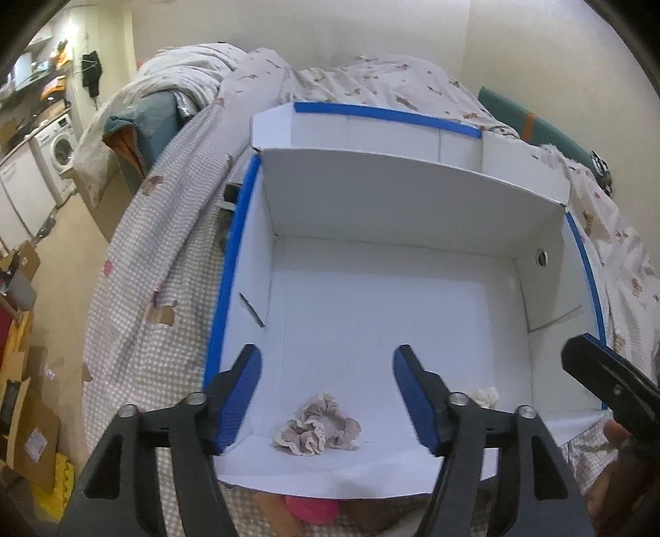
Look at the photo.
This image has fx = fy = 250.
* **camera depth of the spot at pixel (348,365):** 234 millimetres
* **Euclidean distance the spot at pixel (278,422) to the spot at pixel (534,353):** 308 millimetres
* **lens-to-spot at pixel (278,422) distance:** 205 millimetres
* **the spot at pixel (326,150) distance to camera:** 179 millimetres
* **farther from camera (the spot at pixel (344,403) vs the spot at pixel (339,115)):** the spot at pixel (339,115)
* **distance the spot at pixel (344,403) to the spot at pixel (339,115):** 406 millimetres
* **distance from camera to the spot at pixel (534,353):** 230 millimetres
